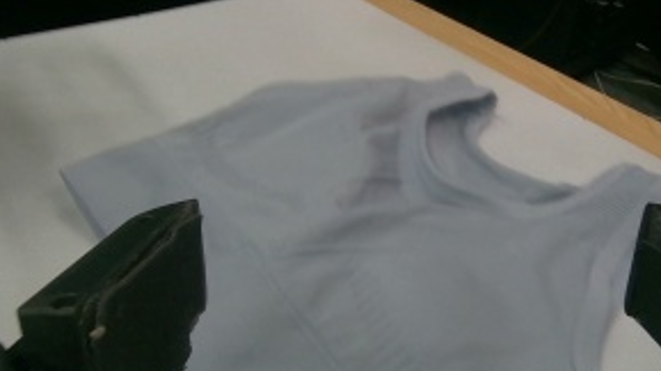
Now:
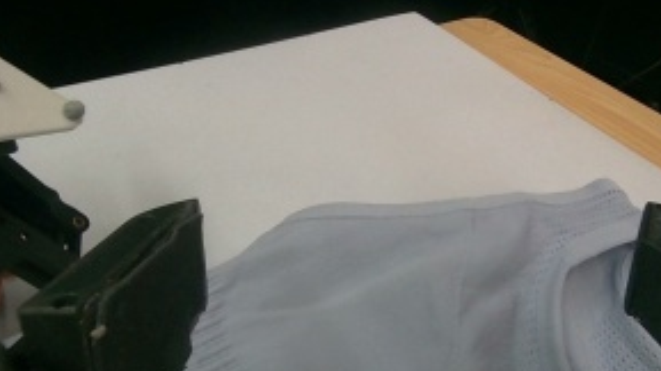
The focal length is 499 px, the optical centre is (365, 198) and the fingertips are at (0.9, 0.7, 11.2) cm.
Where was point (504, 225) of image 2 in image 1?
[387, 91]
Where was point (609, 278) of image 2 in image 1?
[459, 126]
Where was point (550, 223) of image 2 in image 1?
[419, 91]
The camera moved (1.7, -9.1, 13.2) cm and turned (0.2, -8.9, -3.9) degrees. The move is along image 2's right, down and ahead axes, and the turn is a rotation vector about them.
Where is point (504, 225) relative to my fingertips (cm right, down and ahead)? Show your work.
In image 1: (387, 91)
Lens distortion: small
With the camera's turn undone = (387, 91) rotated by (-0.2, 8.9, 3.9) degrees = (473, 95)
Shift in y = 95 − 225 = -130 px
Pixels from centre = 95 − 198 = -103 px
Depth = (focal length × move down − pixels from centre × move ahead) ÷ shift = (499 × (-9.1) − (-103) × 13.2) ÷ (-130) = (-4540.9 − (-1359.6)) ÷ (-130) = -3181.3 ÷ (-130) = 24.5 cm
Right of the camera = (x − centre x) × depth ÷ focal length = (504 − 365) × 24.5 ÷ 499 = 6.8 cm
Down from the camera = (y − centre y) × depth ÷ focal length = (225 − 198) × 24.5 ÷ 499 = 1.3 cm
Offset = (right, down, depth) − fingertips = (6.8, 1.3, 24.5) − (0.9, 0.7, 11.2) = (5.9, 0.6, 13.3) cm
Would closing now pinch that exact spot? no
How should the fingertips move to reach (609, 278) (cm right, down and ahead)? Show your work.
In image 1: (459, 126)
Lens distortion: small
With the camera's turn undone = (459, 126) rotated by (-0.2, 8.9, 3.9) degrees = (547, 134)
Shift in y = 134 − 278 = -144 px
Pixels from centre = 134 − 198 = -64 px
Depth = (focal length × move down − pixels from centre × move ahead) ÷ shift = (499 × (-9.1) − (-64) × 13.2) ÷ (-144) = (-4540.9 − (-844.8)) ÷ (-144) = -3696.1 ÷ (-144) = 25.7 cm
Right of the camera = (x − centre x) × depth ÷ focal length = (609 − 365) × 25.7 ÷ 499 = 12.6 cm
Down from the camera = (y − centre y) × depth ÷ focal length = (278 − 198) × 25.7 ÷ 499 = 4.1 cm
Offset = (right, down, depth) − fingertips = (12.6, 4.1, 25.7) − (0.9, 0.7, 11.2) = (11.7, 3.4, 14.5) cm
Would closing now pinch that exact spot? no
